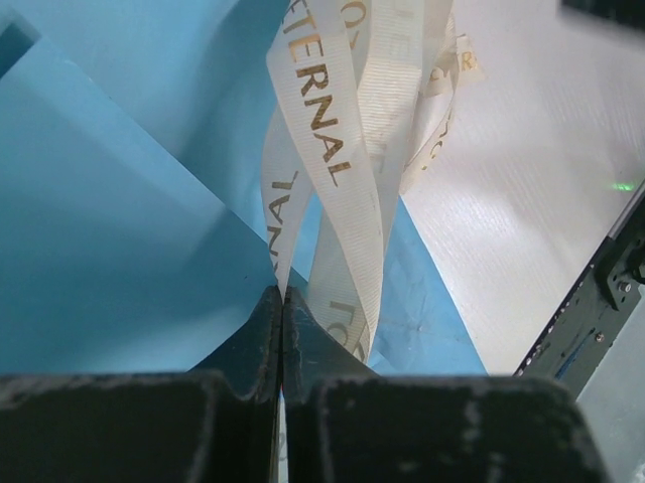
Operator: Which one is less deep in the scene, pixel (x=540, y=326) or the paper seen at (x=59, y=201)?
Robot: paper seen at (x=59, y=201)
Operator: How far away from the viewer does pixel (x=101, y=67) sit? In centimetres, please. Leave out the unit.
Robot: 14.1
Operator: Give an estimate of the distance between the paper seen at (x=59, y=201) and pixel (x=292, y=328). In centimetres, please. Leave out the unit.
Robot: 7.6
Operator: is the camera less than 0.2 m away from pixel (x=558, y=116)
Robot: no
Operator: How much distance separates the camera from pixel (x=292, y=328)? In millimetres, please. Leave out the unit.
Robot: 102
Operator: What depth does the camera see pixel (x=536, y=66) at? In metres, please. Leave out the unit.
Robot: 0.279
